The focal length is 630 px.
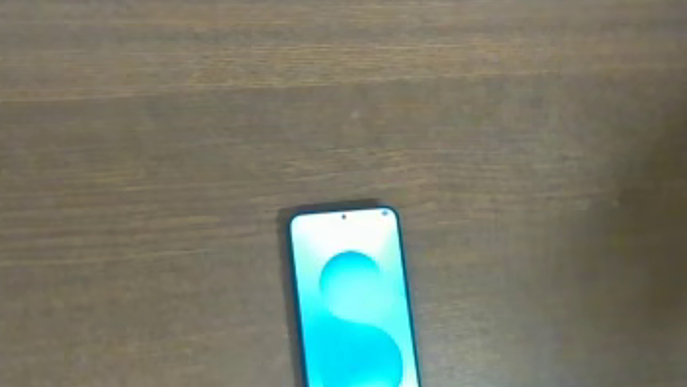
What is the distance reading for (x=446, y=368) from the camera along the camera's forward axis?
42.1cm

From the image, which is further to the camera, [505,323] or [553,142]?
[553,142]

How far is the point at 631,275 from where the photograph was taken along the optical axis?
47.5 centimetres

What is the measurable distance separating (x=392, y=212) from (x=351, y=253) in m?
0.040

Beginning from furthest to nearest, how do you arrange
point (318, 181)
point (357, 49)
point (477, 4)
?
point (477, 4)
point (357, 49)
point (318, 181)

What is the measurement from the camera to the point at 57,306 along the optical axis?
0.367 metres

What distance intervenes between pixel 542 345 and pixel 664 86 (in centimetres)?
23.6

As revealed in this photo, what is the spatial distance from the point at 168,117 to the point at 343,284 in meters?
0.157

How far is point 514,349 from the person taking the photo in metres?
0.437

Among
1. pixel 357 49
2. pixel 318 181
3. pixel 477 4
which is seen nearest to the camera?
pixel 318 181

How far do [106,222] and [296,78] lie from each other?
159 millimetres

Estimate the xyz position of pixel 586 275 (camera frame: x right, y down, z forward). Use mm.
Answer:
(177, 60, 465)

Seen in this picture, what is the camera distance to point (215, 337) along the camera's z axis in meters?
0.386

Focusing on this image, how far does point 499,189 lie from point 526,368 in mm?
128

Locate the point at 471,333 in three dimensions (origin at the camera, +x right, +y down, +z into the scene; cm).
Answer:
(8.8, 9.7, 43.2)

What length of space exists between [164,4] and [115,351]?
0.749 feet

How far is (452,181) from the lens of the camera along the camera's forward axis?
0.453 meters

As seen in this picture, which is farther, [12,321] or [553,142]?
[553,142]

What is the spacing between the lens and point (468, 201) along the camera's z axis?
45.3cm

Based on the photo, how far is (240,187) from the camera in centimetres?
41.3

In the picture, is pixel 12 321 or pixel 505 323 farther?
pixel 505 323

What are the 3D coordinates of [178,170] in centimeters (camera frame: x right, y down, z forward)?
(-10.7, -1.5, 40.4)

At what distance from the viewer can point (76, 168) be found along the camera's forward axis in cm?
38.8
